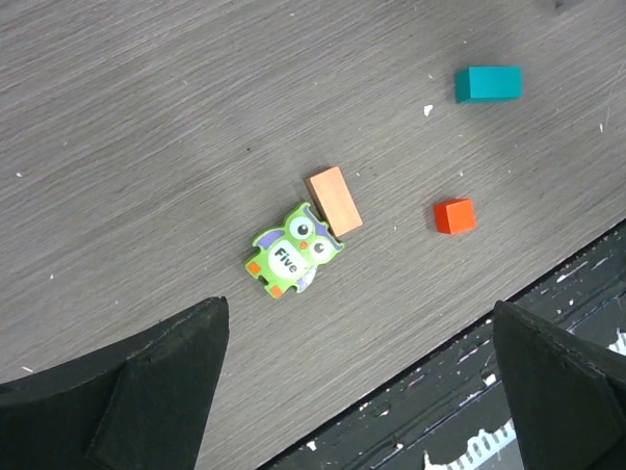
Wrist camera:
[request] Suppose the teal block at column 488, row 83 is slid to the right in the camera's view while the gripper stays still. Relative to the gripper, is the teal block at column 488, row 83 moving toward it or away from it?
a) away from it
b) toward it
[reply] a
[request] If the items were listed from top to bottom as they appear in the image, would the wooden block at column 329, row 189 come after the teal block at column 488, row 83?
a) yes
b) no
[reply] a
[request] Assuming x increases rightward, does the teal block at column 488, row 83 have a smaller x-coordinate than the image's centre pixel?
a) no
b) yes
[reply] a
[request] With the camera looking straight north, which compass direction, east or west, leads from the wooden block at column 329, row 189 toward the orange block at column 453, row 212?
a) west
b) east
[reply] b
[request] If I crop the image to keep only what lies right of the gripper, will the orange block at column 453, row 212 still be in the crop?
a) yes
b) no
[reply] a
